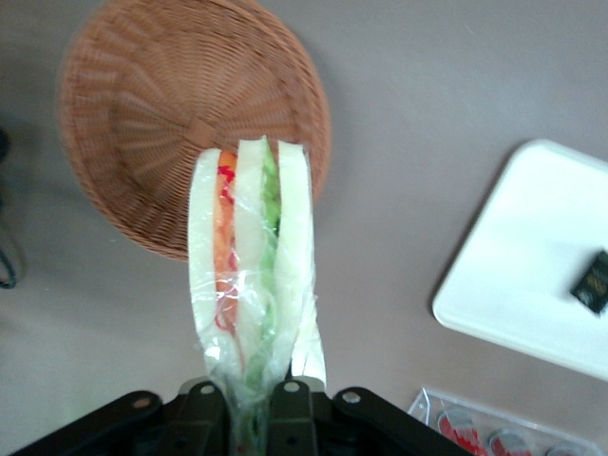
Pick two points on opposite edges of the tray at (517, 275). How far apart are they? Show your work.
Physical size ≈ 28.1 cm
Opposite edges: (516, 350), (582, 154)
Size in pixels = √((582 - 516)² + (350 - 154)²) = 207 px
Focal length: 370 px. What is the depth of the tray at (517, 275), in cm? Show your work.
Distance = focal length × physical size / size in pixels = 370 × 28.1 / 207 = 50.2 cm
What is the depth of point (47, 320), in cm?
54.9
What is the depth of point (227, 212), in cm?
13.6
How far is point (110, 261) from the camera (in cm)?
50.9
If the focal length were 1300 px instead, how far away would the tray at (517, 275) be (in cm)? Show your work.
Distance = focal length × physical size / size in pixels = 1300 × 28.1 / 207 = 176.5 cm
